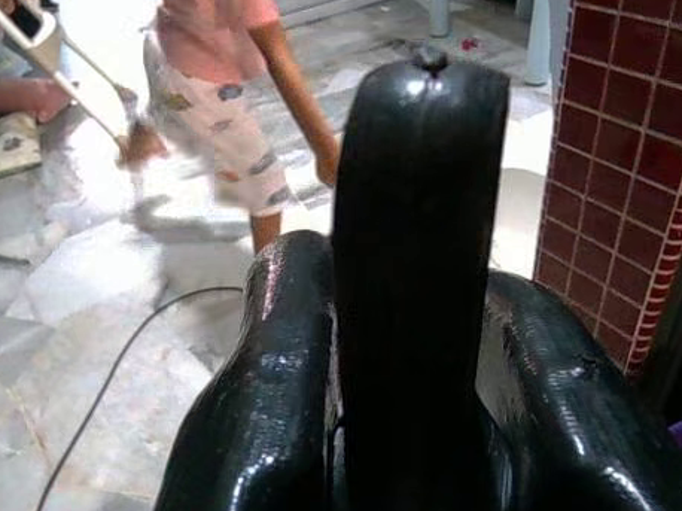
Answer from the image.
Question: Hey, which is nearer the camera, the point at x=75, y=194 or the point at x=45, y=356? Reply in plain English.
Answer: Closer: the point at x=45, y=356

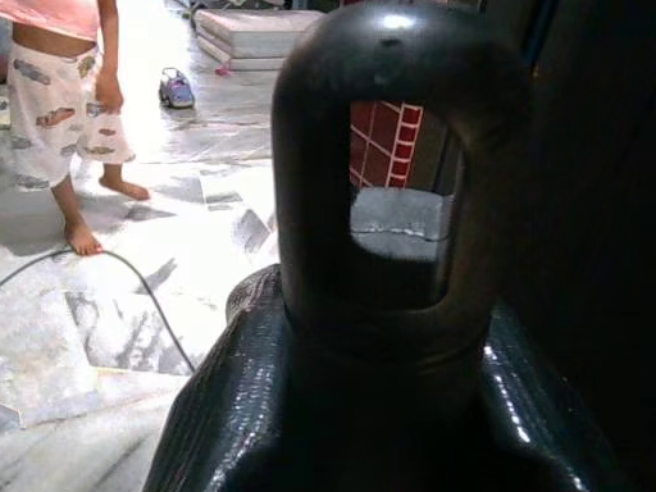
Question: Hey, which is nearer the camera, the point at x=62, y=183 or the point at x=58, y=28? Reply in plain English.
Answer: Closer: the point at x=58, y=28

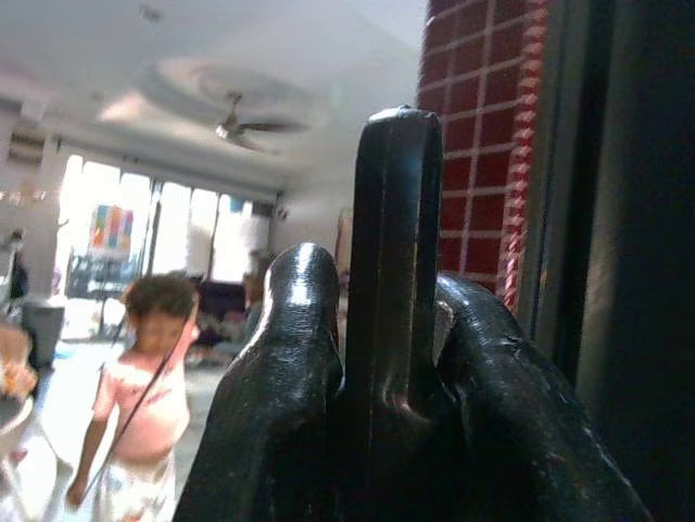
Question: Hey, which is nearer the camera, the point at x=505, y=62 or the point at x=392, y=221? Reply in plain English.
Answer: Closer: the point at x=392, y=221

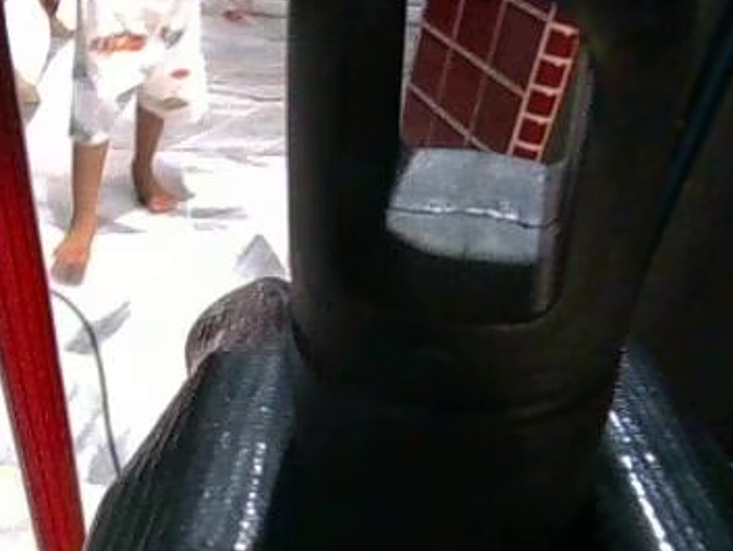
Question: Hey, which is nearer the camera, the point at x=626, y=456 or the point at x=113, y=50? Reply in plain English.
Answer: Closer: the point at x=626, y=456

